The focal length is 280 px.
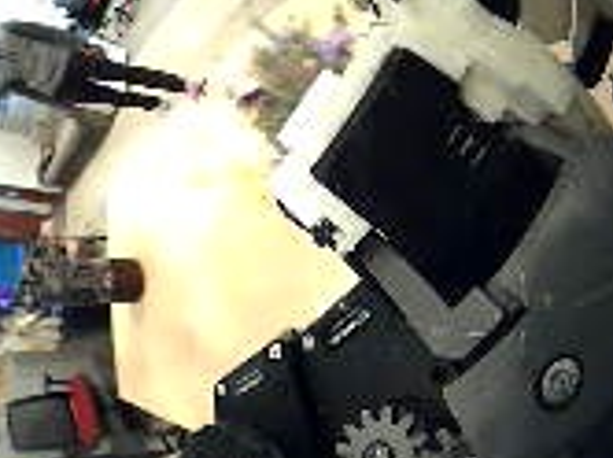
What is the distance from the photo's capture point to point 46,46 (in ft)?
2.854

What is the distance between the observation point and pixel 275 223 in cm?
45.2

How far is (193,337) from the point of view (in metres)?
0.533

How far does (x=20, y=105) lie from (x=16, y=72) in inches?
106.35

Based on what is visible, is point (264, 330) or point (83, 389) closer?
point (264, 330)

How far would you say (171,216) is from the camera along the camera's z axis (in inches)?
23.44

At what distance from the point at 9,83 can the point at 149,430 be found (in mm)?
2763

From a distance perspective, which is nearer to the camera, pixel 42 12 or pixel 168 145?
pixel 168 145

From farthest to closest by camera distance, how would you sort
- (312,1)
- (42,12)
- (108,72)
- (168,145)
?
(42,12), (108,72), (168,145), (312,1)

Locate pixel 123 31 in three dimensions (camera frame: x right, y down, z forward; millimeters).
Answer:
(-2219, -2647, 2539)

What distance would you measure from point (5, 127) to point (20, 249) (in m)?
3.078

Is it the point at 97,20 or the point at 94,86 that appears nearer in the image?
the point at 94,86

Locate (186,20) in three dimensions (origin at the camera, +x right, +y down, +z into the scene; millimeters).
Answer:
(-871, -1760, 1786)

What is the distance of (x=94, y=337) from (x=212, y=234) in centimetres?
257.0

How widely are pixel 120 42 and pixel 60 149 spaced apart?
5.564 feet

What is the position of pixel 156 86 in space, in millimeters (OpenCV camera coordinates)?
(-988, -1001, 1586)

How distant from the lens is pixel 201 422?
1.652 ft

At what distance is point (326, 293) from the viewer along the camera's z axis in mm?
405

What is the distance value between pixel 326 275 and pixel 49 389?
2.429m

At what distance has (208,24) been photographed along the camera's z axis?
163.7cm

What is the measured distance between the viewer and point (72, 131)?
2.104 metres

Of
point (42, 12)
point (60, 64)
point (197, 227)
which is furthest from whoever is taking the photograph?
point (42, 12)

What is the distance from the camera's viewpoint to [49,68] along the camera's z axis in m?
0.959
